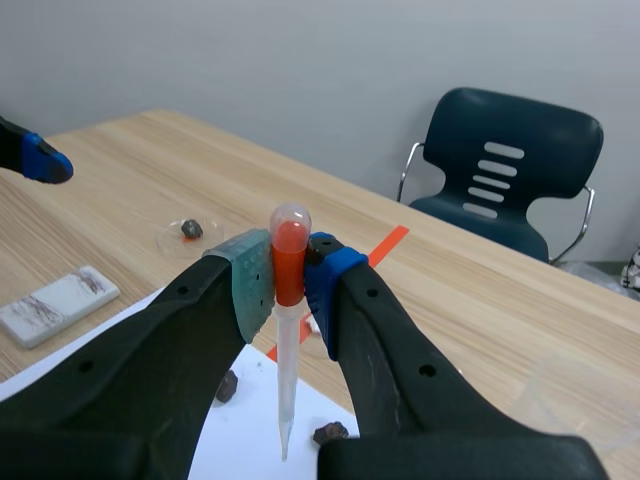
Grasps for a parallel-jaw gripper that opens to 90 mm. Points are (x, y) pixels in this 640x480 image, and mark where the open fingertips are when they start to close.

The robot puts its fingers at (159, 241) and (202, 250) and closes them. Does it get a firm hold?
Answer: No

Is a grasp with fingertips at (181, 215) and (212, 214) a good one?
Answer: No

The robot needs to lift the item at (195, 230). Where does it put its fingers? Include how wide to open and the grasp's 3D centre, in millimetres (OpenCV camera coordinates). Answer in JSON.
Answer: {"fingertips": [[175, 234], [209, 232]], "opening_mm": 45, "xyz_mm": [-188, -7, 550]}

